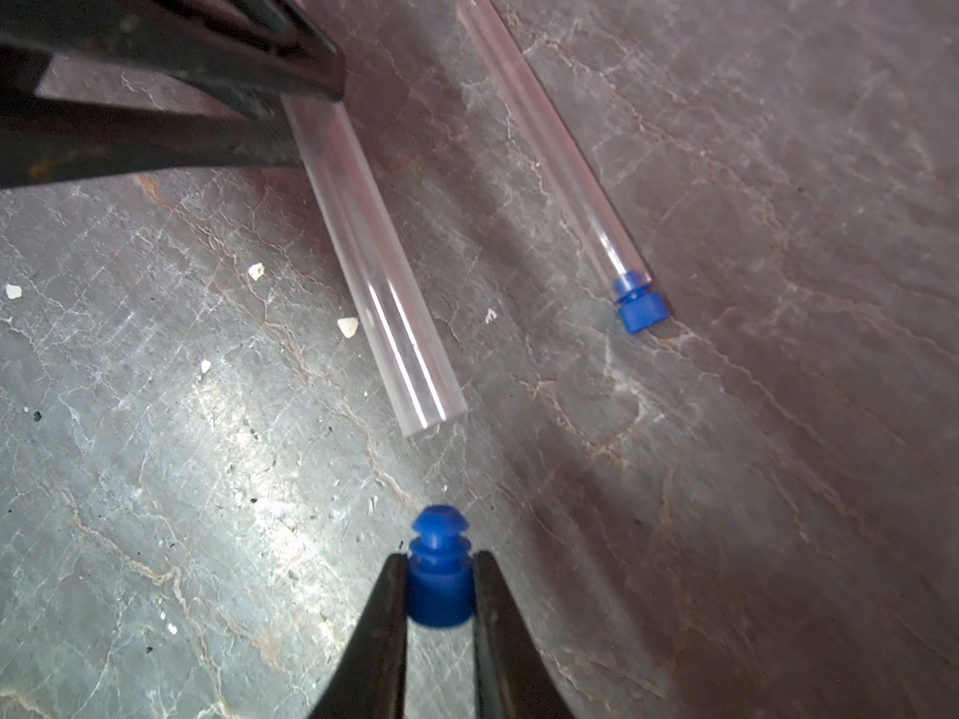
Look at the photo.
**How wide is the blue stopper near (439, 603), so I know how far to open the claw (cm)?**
About 1.4 centimeters across.

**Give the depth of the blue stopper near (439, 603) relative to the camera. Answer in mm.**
It's 88 millimeters away.

